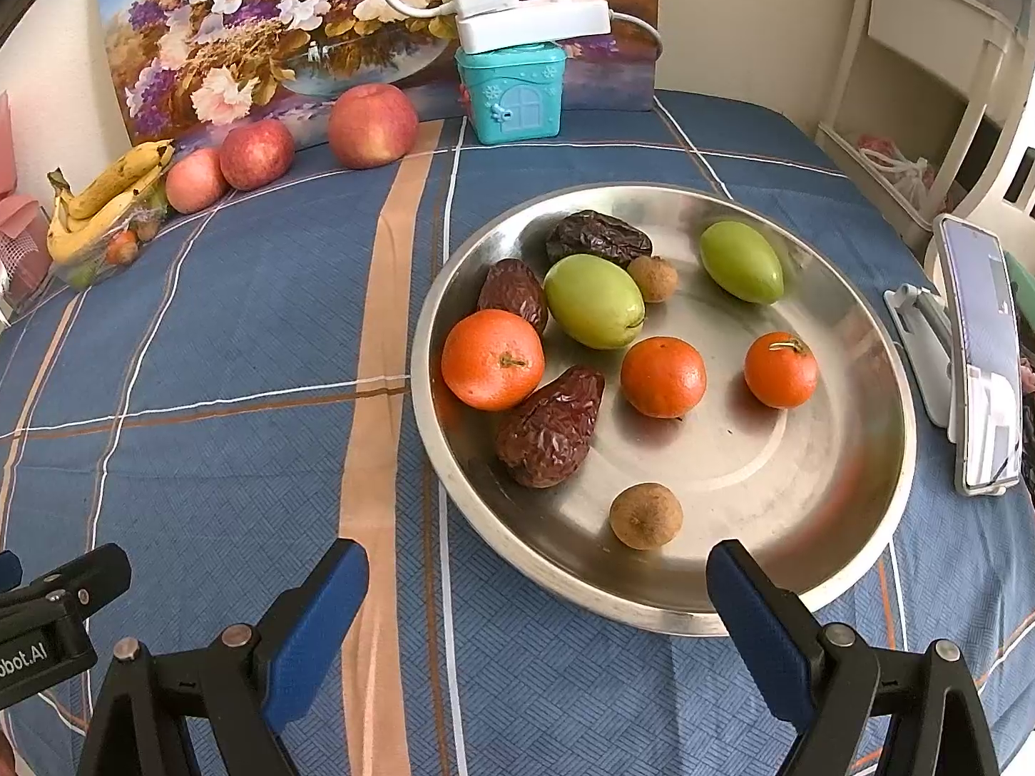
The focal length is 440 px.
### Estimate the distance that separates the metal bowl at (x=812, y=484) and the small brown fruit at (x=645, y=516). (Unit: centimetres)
9.0 centimeters

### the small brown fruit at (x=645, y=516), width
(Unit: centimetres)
2.5 centimeters

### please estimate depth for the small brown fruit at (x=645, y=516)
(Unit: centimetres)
14.6 centimeters

